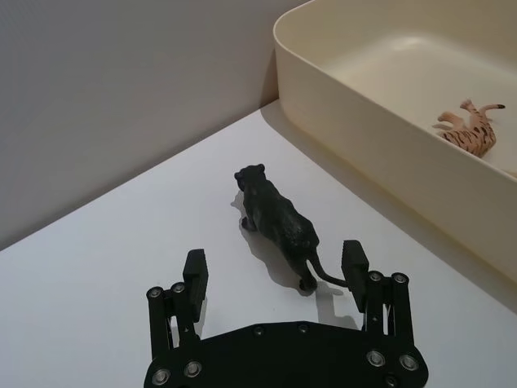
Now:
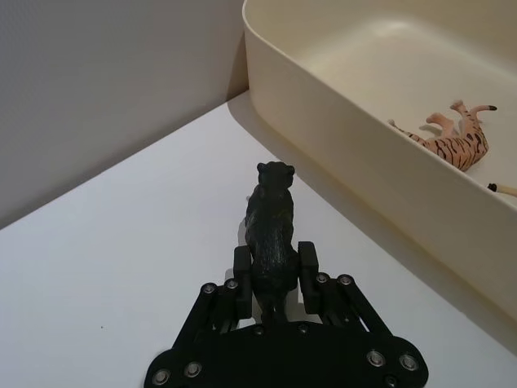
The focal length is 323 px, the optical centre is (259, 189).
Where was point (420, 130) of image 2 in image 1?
[433, 127]
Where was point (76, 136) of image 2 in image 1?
[140, 132]
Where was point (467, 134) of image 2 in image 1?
[474, 128]
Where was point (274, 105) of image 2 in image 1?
[300, 107]
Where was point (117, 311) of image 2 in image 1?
[171, 269]
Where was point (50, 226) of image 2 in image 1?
[117, 204]
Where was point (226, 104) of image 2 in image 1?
[259, 111]
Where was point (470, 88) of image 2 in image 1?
[483, 92]
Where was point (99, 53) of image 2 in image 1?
[162, 65]
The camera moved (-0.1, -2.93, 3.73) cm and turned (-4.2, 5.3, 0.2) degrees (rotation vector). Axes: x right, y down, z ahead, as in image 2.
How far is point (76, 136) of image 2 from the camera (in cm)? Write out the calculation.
In image 1: (140, 132)
Lens distortion: small
With the camera's turn undone = (140, 132) rotated by (4.2, -5.3, -0.2) degrees = (102, 105)
Disparity in y = 105 - 136 = -31 px
Pixels from centre = 105 - 189 = -84 px
Depth = (focal length · move down - pixels from centre · move ahead) / disparity = (323 · (-2.93) - (-84) · 3.73) / (-31) = (-946.39 - (-313.32)) / (-31) = -633.07 / (-31) = 20.4 cm
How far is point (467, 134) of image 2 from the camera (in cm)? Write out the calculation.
In image 1: (474, 128)
Lens distortion: small
With the camera's turn undone = (474, 128) rotated by (4.2, -5.3, -0.2) degrees = (436, 106)
Disparity in x = 436 - 467 = -31 px
Pixels from centre = 436 - 259 = 177 px
Depth = (focal length · move right - pixels from centre · move ahead) / disparity = (323 · (-0.1) - 177 · 3.73) / (-31) = (-32.3 - 660.21) / (-31) = -692.51 / (-31) = 22.3 cm
